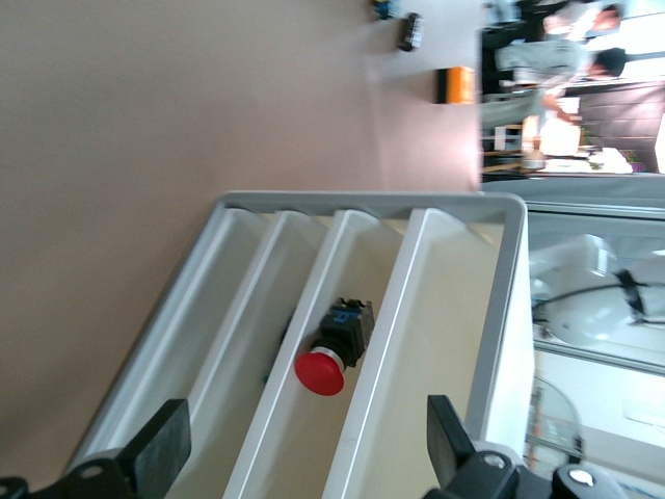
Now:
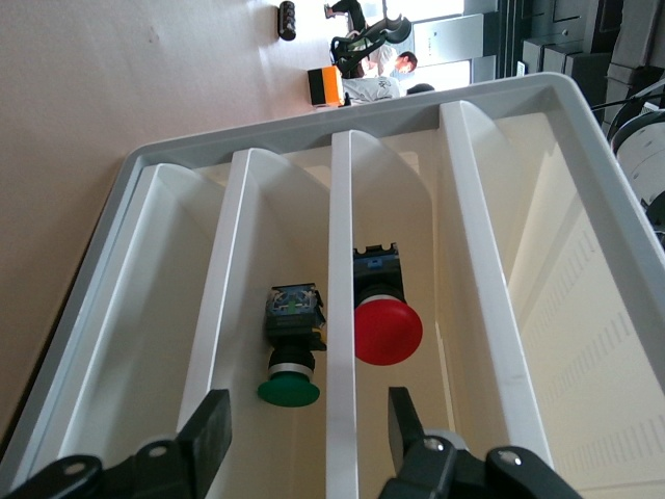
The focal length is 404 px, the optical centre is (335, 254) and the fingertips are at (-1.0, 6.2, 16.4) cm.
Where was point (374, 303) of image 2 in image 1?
[315, 354]
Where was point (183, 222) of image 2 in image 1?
[249, 246]
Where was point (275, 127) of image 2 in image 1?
[304, 198]
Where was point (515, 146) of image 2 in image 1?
[485, 244]
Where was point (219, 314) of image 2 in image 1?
[231, 328]
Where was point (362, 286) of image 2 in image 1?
[325, 334]
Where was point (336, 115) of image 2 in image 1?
[345, 197]
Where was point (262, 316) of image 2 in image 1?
[280, 325]
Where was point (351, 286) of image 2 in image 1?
[299, 338]
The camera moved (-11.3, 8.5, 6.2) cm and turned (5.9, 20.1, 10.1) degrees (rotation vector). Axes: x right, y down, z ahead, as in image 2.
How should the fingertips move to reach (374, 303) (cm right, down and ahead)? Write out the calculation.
Match in image 1: (315, 354)
Lens distortion: small
With the camera's turn undone = (315, 354) rotated by (-5.9, -20.1, -10.1) degrees = (186, 425)
Parallax in x = 186 − 374 = -188 px
Pixels from centre = 186 − 335 = -149 px
Depth = (focal length × move right − pixels from centre × move ahead) / parallax = (404 × (-11.3) − (-149) × 6.2) / (-188) = (-4565.2 − (-923.8)) / (-188) = -3641.4 / (-188) = 19.4 cm
Right of the camera = (x − centre x) × depth / focal length = (374 − 335) × 19.4 / 404 = 1.9 cm
Down from the camera = (y − centre y) × depth / focal length = (303 − 254) × 19.4 / 404 = 2.4 cm
Offset = (right, down, depth) − fingertips = (1.9, 2.4, 19.4) − (-1.0, 6.2, 16.4) = (2.9, -3.8, 3.0) cm
Between the fingers? no
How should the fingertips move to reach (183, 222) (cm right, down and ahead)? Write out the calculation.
Match in image 1: (249, 246)
Lens distortion: small
With the camera's turn undone = (249, 246) rotated by (-5.9, -20.1, -10.1) degrees = (85, 322)
Parallax in y = 322 − 222 = 100 px
Pixels from centre = 322 − 254 = 68 px
Depth = (focal length × move down − pixels from centre × move ahead) / parallax = (404 × 8.5 − 68 × 6.2) / 100 = (3434 − 421.6) / 100 = 3012.4 / 100 = 30.1 cm
Right of the camera = (x − centre x) × depth / focal length = (183 − 335) × 30.1 / 404 = -11.3 cm
Down from the camera = (y − centre y) × depth / focal length = (222 − 254) × 30.1 / 404 = -2.4 cm
Offset = (right, down, depth) − fingertips = (-11.3, -2.4, 30.1) − (-1.0, 6.2, 16.4) = (-10.3, -8.6, 13.7) cm
Between the fingers? no
